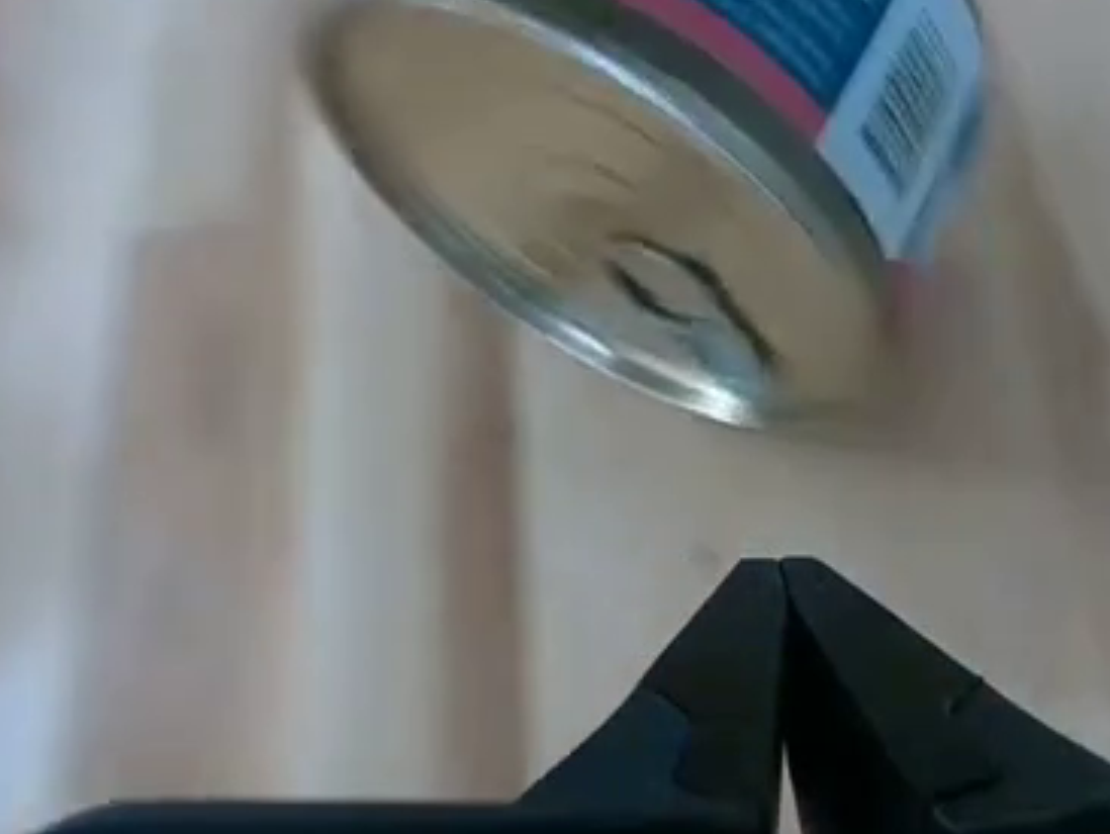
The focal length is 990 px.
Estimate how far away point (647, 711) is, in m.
0.069
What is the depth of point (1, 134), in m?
0.227
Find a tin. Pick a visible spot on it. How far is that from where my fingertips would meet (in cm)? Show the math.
Where the fingertips would meet: pixel (789, 610), depth: about 11.0 cm
Tin: pixel (647, 74), depth: about 9.8 cm
Forward = object depth - fingertip depth = 9.8 - 11.0 = -1.2 cm
Right of the fingertips: about -1.5 cm
Down from the fingertips: about -5.5 cm
Total distance = sqrt(forward^2 + right^2 + down^2) = sqrt((-1.2)^2 + (-1.5)^2 + (-5.5)^2) = 5.8 cm
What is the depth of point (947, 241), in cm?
17.1
